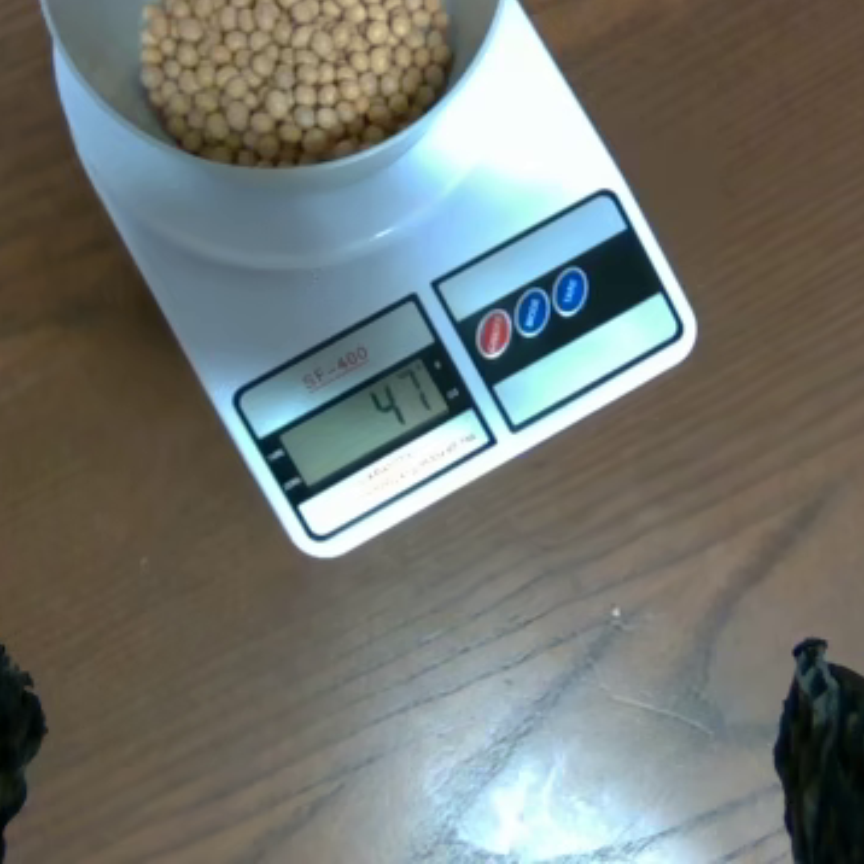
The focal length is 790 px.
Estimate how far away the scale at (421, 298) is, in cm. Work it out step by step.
Actual span: about 14.9 cm
Edge pixels: (156, 295), (558, 75)
Apparent span = sqrt((558 - 156)^2 + (295 - 75)^2) = 458 px
Depth = focal length * actual span / apparent span = 790 * 14.9 / 458 = 25.7 cm
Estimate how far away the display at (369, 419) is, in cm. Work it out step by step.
Actual span: about 5.1 cm
Edge pixels: (292, 462), (434, 384)
Apparent span = sqrt((434 - 292)^2 + (462 - 384)^2) = 162 px
Depth = focal length * actual span / apparent span = 790 * 5.1 / 162 = 24.9 cm
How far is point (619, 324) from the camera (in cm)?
25.6
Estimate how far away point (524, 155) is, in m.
0.254
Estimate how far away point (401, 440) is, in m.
0.252
